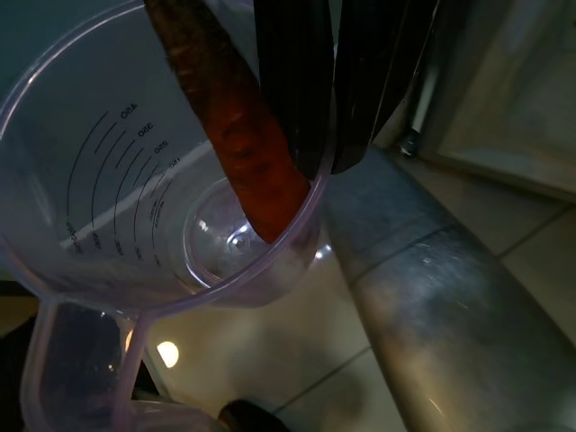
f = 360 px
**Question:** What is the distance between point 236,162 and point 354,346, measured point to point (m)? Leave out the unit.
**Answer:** 0.559

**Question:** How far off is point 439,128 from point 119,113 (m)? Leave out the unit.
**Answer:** 0.457

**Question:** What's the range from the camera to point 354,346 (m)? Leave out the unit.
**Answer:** 0.589

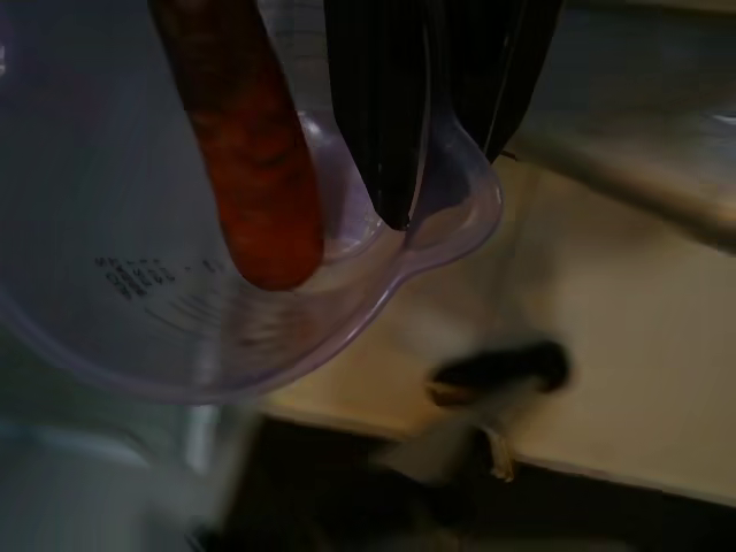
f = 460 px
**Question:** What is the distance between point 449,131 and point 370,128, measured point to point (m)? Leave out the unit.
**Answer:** 0.015

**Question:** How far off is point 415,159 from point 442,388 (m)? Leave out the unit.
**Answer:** 0.665

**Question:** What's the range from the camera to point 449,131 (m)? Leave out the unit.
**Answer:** 0.079

